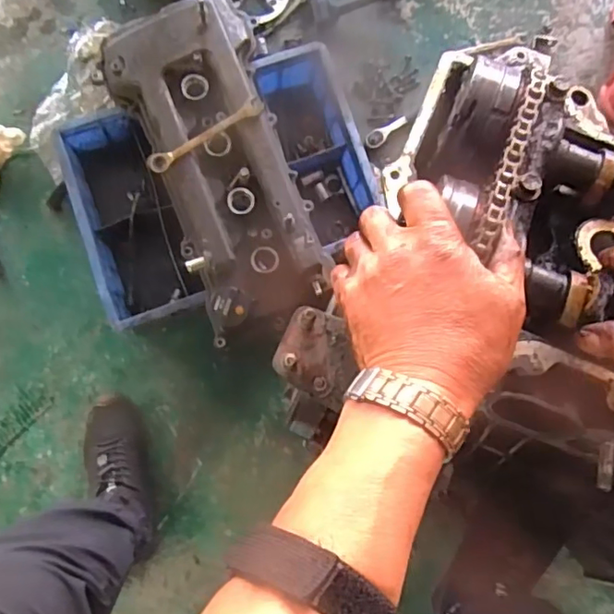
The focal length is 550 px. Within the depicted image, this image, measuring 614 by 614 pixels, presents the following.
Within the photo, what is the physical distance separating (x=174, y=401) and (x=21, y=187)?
43.3cm

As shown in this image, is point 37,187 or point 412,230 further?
point 37,187

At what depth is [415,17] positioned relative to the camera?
3.083 feet

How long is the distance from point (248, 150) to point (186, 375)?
0.367 metres

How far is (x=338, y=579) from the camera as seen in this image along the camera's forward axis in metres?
0.201

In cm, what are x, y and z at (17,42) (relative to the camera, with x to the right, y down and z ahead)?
(-49.3, -45.0, 91.6)

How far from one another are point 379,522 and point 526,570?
0.417 m

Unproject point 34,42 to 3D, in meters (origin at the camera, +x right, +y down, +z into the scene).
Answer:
(-0.465, -0.451, 0.920)

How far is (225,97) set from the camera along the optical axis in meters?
0.753

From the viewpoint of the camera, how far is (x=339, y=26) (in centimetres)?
90.1

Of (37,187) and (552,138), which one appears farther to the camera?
(37,187)

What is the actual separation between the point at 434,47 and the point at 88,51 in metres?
0.568

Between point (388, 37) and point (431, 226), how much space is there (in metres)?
0.759

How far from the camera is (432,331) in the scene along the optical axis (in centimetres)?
27.6

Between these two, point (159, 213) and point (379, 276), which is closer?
point (379, 276)

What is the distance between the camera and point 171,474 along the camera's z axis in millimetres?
851

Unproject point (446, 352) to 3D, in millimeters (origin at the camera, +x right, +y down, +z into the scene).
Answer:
(68, 22, 272)

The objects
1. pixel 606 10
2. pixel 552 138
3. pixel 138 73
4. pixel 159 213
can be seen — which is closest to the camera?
pixel 552 138

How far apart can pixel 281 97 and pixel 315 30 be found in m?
0.147

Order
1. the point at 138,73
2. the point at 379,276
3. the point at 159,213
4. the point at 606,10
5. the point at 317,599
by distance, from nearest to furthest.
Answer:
the point at 317,599
the point at 379,276
the point at 138,73
the point at 159,213
the point at 606,10

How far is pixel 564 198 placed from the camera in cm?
37.7

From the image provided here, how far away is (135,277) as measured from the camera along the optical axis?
2.793 feet

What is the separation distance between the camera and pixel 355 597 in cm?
20.4
